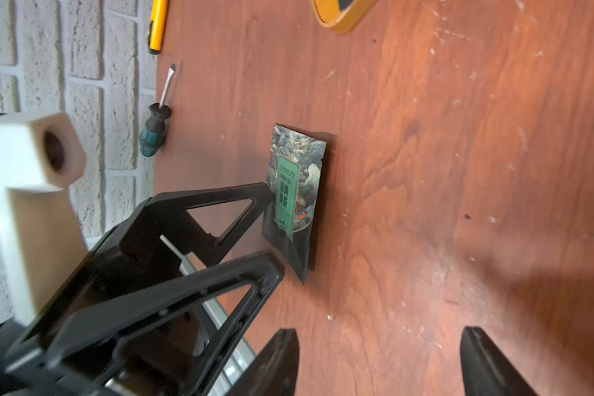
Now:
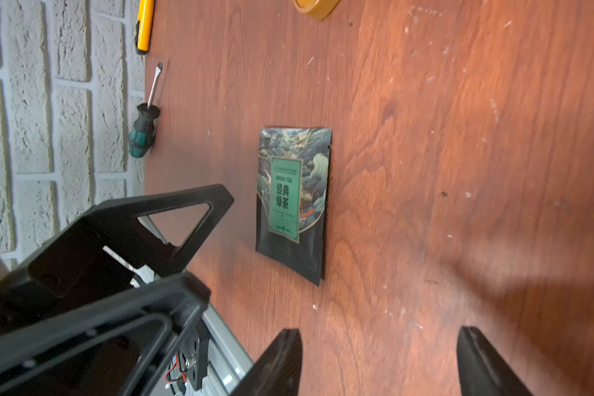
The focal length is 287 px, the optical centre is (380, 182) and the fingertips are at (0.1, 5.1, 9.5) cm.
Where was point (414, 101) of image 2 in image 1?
[438, 123]
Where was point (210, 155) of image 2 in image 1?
[224, 158]
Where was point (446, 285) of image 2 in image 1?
[467, 307]
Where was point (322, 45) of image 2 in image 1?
[343, 59]
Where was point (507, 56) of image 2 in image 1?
[537, 86]
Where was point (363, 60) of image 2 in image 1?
[385, 78]
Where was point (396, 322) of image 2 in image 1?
[414, 339]
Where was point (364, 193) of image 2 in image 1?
[383, 209]
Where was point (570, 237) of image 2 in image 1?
out of view
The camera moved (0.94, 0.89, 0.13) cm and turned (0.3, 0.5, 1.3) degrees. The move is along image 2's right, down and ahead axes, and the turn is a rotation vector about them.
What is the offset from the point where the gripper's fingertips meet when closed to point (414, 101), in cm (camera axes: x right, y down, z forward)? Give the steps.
In image 1: (438, 123)
Lens distortion: small
Corrected for the turn = (438, 123) rotated by (-0.3, -0.5, -1.3) degrees = (434, 123)
Parallax in y = 123 − 101 = 22 px
Pixels from centre = 123 − 182 = -59 px
Depth = (focal length × move down − pixels from centre × move ahead) ÷ parallax = (287 × 0.89 − (-59) × 0.13) ÷ 22 = (255.43 − (-7.67)) ÷ 22 = 263.1 ÷ 22 = 12.0 cm
Right of the camera ≈ 1.4 cm
Down from the camera ≈ -3.2 cm
From the fingertips = (right, down, depth) − fingertips = (1.4, -3.2, 12.0) − (0.1, 5.1, 9.5) = (1.3, -8.3, 2.5) cm
Is that point where the fingertips would close? no
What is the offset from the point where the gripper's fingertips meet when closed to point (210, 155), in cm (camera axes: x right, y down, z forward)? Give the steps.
In image 1: (224, 158)
Lens distortion: small
Corrected for the turn = (224, 158) rotated by (-0.3, -0.5, -1.3) degrees = (220, 163)
Parallax in x = 220 − 210 = 10 px
Pixels from centre = 220 − 380 = -160 px
Depth = (focal length × move right − pixels from centre × move ahead) ÷ parallax = (287 × 0.94 − (-160) × 0.13) ÷ 10 = (269.78 − (-20.8)) ÷ 10 = 290.58 ÷ 10 = 29.1 cm
Right of the camera = (x − centre x) × depth ÷ focal length = (210 − 380) × 29.1 ÷ 287 = -17.2 cm
Down from the camera = (y − centre y) × depth ÷ focal length = (155 − 182) × 29.1 ÷ 287 = -2.7 cm
From the fingertips = (right, down, depth) − fingertips = (-17.2, -2.7, 29.1) − (0.1, 5.1, 9.5) = (-17.3, -7.8, 19.6) cm
Is that point where the fingertips would close? no
